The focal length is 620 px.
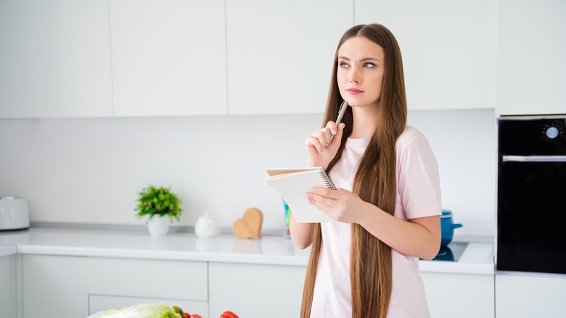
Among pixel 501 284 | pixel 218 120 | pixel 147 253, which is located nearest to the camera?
pixel 501 284

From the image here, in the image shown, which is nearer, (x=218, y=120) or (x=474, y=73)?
(x=474, y=73)

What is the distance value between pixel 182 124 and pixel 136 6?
0.66 metres

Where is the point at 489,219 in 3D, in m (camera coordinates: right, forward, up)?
(0.95, 2.84, -0.28)

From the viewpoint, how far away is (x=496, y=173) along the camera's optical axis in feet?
7.57

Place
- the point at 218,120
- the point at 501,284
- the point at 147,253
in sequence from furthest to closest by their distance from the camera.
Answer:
the point at 218,120
the point at 147,253
the point at 501,284

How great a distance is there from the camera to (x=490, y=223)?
2.84 metres

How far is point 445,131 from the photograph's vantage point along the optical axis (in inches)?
113

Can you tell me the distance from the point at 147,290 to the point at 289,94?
3.50ft

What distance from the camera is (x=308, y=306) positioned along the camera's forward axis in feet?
5.33

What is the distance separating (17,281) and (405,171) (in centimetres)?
216

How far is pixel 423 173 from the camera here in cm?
148

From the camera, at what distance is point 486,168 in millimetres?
2828

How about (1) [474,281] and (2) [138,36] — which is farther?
(2) [138,36]

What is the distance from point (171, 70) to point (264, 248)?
36.7 inches

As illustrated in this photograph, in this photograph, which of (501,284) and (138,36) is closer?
(501,284)

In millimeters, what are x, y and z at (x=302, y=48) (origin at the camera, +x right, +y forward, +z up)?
(85, 2721, 487)

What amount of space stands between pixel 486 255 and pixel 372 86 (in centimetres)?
128

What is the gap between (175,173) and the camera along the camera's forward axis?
3289 mm

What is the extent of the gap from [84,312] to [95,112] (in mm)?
950

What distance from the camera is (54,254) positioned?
2840 millimetres

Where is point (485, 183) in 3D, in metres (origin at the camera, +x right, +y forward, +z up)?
(0.93, 2.83, -0.11)

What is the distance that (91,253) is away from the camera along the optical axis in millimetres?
2777
